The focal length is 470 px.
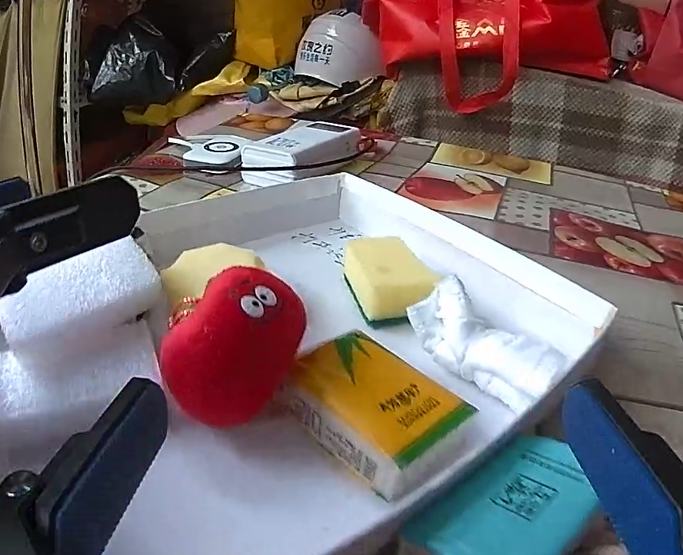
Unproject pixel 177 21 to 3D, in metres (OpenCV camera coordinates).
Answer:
(-0.423, -0.633, 1.018)

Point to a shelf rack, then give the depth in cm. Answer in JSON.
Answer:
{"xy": [25, 30], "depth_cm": 67.4}

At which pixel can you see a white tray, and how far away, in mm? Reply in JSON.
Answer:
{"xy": [570, 296], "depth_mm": 242}

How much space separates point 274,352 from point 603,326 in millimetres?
165

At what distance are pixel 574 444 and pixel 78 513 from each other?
0.11m

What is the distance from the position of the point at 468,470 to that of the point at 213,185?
396 millimetres

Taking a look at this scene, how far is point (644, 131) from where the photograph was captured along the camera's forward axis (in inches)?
23.40

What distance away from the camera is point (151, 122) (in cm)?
108.7

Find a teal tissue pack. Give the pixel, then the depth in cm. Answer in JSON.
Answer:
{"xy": [506, 522], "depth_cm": 13.2}

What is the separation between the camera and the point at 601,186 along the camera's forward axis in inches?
20.86

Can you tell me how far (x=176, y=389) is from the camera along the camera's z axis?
0.18m

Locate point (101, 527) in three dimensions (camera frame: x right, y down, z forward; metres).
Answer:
(-0.047, 0.049, 0.074)

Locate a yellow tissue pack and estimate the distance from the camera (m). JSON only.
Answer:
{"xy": [385, 407], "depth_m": 0.181}

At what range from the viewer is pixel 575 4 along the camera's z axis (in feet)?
1.92

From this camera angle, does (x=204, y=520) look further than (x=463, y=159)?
No

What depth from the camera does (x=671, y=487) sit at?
0.06 metres

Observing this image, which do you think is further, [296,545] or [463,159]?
[463,159]

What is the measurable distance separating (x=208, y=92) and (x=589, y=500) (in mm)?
1027

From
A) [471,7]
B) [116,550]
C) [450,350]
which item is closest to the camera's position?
[116,550]

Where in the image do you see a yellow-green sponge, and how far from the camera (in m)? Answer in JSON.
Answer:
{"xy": [388, 273], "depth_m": 0.274}

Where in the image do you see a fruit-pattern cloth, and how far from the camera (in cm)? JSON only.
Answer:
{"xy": [641, 246], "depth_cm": 39.0}

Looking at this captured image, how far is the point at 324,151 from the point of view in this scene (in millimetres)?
492

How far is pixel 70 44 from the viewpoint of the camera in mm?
867
